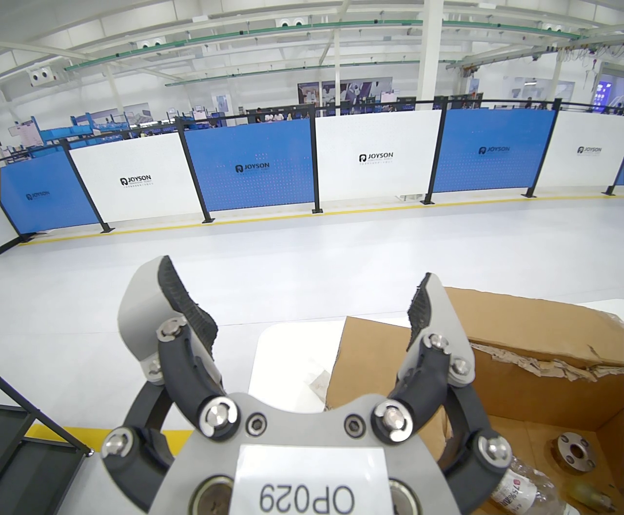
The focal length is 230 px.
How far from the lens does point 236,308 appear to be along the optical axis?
1523 mm

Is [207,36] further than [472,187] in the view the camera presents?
Yes

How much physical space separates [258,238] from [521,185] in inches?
132.62

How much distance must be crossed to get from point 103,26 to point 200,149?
26.712ft

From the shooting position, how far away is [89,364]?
1.25 meters

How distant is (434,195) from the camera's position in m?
3.09

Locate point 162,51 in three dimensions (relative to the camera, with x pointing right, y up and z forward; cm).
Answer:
(-419.7, 629.2, 645.0)

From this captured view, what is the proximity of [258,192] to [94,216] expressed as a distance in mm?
2090

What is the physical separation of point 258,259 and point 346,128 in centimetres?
170.2

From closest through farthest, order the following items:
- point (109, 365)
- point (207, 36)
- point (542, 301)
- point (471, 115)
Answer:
point (542, 301) → point (109, 365) → point (471, 115) → point (207, 36)

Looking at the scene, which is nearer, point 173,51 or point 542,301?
point 542,301

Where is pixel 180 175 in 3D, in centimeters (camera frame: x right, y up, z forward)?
(-140.7, 100.6, 262.8)

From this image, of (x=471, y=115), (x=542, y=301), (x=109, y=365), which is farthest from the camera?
(x=471, y=115)

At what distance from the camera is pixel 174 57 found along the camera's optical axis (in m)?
6.90

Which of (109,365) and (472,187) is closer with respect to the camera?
(109,365)

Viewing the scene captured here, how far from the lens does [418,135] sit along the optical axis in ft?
8.22

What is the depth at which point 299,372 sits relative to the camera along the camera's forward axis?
1.492ft

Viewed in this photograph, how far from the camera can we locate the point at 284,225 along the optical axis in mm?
2643

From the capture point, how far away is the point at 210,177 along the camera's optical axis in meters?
2.66

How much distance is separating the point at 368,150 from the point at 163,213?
2555 millimetres

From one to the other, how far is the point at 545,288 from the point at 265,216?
8.700 feet

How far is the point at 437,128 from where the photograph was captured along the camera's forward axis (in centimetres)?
247.2

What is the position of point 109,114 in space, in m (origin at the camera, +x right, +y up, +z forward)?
(-6.607, 5.062, 7.454)
